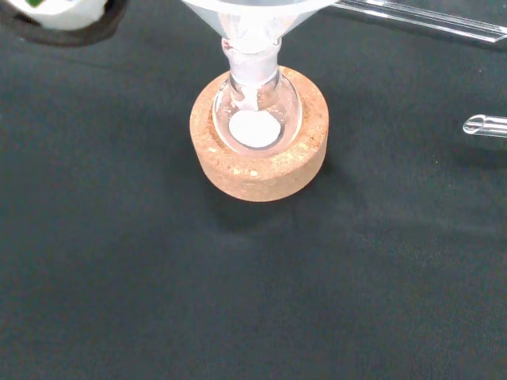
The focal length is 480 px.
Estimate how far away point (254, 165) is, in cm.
26.2
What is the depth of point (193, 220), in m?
0.28
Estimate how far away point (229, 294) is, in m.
0.26
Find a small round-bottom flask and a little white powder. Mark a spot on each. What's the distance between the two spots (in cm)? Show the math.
Small round-bottom flask: at (257, 112), depth: about 25.5 cm
Little white powder: at (254, 128), depth: about 26.2 cm
Difference in the image plane: about 0.8 cm
Depth difference = 26.2 - 25.5 = 0.7 cm
Straight-line distance = sqrt(difference in the image plane^2 + depth difference^2) = sqrt(0.8^2 + 0.7^2) = 1.1 cm
